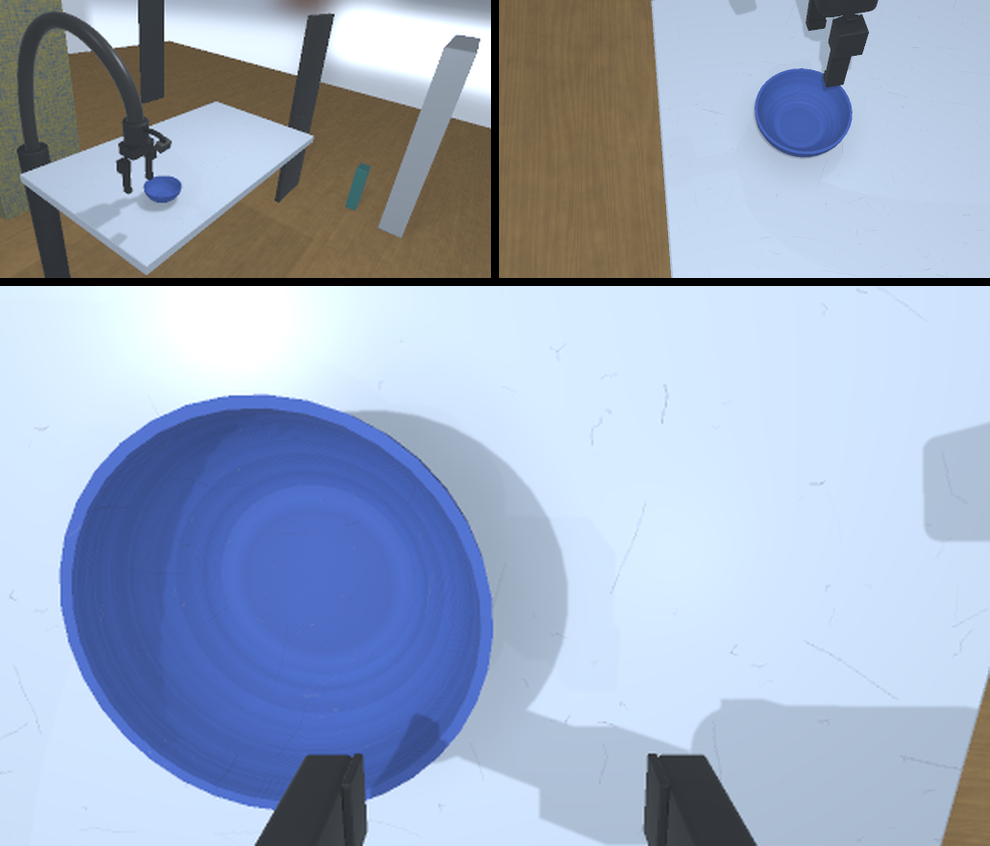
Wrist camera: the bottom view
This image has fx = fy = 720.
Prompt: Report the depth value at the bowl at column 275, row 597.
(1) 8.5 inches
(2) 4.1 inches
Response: 1

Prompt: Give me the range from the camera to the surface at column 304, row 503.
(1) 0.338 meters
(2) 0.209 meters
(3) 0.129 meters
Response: 2

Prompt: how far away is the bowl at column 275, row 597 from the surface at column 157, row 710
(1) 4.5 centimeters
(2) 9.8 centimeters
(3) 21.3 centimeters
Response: 1

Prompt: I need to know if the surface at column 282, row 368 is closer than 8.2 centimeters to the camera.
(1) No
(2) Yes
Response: 1

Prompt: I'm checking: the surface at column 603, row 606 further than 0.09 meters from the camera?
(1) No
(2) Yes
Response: 2

